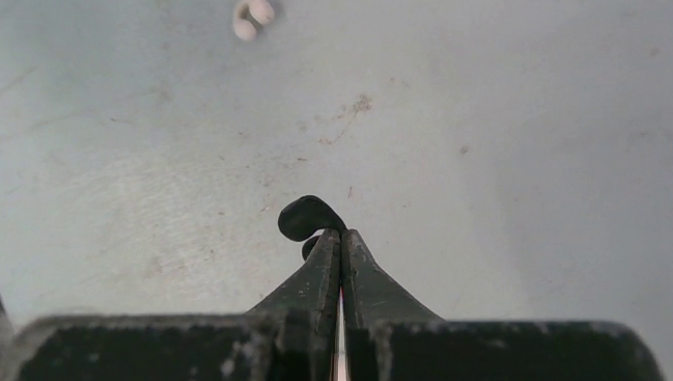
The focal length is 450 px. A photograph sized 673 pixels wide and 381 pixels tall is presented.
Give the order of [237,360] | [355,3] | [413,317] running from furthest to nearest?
[355,3] > [413,317] > [237,360]

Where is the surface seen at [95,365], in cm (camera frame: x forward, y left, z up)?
(3.3, 1.8, -1.3)

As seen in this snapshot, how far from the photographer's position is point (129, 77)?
284 millimetres

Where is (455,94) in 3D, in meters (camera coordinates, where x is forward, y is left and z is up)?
(0.283, -0.076, 0.061)

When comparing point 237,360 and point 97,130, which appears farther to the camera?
point 97,130

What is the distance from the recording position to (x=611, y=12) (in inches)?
10.92

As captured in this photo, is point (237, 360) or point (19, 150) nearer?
point (237, 360)

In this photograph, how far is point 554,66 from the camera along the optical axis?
28.1cm

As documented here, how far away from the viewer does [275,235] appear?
291 millimetres

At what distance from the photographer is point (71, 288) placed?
29.6 cm

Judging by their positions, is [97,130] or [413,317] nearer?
[413,317]

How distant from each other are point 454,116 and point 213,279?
18.9 cm

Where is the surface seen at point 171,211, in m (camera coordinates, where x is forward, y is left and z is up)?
(0.291, 0.107, -0.013)

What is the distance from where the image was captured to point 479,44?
0.919ft

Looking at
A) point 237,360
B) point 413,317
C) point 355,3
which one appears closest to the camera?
point 237,360

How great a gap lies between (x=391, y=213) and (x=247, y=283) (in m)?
0.105

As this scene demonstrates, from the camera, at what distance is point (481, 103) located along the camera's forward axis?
28.3 cm

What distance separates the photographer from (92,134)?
287 millimetres

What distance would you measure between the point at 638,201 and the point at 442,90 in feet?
0.486

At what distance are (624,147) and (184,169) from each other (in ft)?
0.936

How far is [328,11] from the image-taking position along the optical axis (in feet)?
0.916

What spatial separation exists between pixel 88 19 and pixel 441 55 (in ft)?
0.737

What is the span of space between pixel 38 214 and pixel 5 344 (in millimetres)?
94
